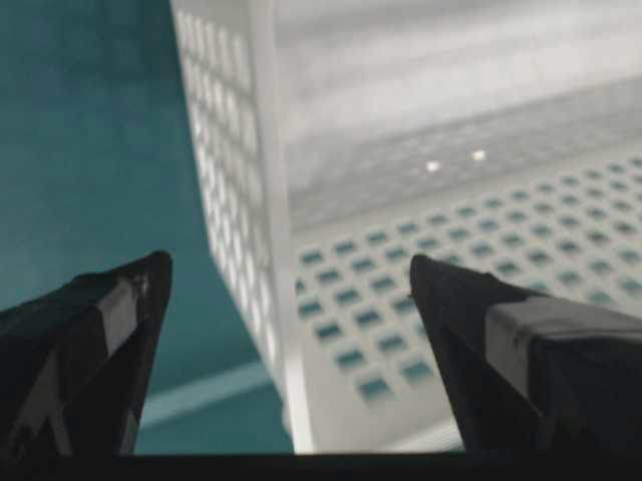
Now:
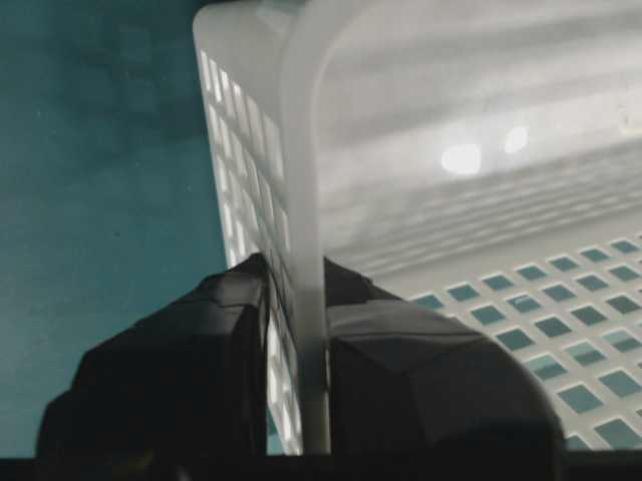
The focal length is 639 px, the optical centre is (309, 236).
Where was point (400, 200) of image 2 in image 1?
[370, 149]
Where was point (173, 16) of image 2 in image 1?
out of view
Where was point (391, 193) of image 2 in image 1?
[362, 143]
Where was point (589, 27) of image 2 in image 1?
out of view
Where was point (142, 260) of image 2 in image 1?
[152, 199]
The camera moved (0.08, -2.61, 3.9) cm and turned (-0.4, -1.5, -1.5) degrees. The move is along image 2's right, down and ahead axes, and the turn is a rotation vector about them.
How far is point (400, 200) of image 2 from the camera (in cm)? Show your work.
Same point in image 1: (370, 149)
Lens distortion: small
With the camera's turn undone = (370, 149) rotated by (0.4, 1.5, 1.5) degrees = (389, 146)
Shift in y = 146 - 200 = -54 px
Pixels from centre = 146 - 236 = -90 px
Depth = (focal length * move down - pixels from centre * move ahead) / shift = (639 * (-2.61) - (-90) * 3.9) / (-54) = (-1667.79 - (-351)) / (-54) = -1316.79 / (-54) = 24.4 cm
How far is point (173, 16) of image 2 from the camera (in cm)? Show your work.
Same point in image 1: out of view, so can't triangulate
Depth ~ 19.0 cm
